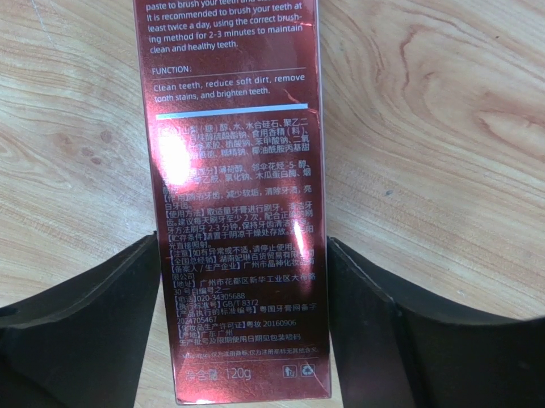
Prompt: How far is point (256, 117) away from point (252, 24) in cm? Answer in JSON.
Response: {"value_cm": 2.7}

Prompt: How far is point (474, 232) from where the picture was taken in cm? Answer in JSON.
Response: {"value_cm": 16.7}

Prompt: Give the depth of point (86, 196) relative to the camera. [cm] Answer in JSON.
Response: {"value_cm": 15.3}

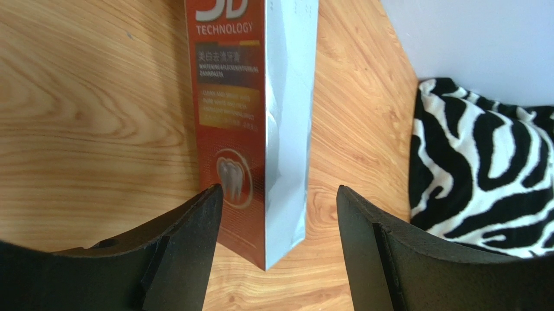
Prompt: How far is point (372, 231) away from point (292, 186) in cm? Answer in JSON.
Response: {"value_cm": 7.4}

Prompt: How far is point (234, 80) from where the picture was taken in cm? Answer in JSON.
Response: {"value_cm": 13.7}

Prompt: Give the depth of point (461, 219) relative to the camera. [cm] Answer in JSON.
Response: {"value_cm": 54.9}

